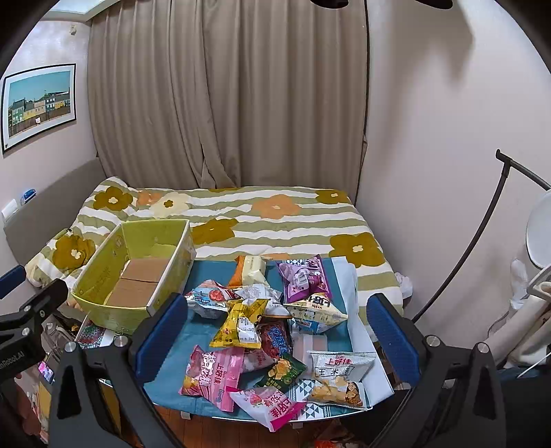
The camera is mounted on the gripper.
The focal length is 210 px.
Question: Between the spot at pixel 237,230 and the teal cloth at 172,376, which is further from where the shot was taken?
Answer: spot at pixel 237,230

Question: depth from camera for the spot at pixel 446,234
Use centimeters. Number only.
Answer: 61.4

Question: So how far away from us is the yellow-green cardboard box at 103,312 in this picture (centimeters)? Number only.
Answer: 30.0

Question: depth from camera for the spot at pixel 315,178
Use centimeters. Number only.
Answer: 155.9

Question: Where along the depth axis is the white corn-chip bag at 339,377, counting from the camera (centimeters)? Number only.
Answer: 26.2

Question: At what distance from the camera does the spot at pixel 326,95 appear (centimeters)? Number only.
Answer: 118.7

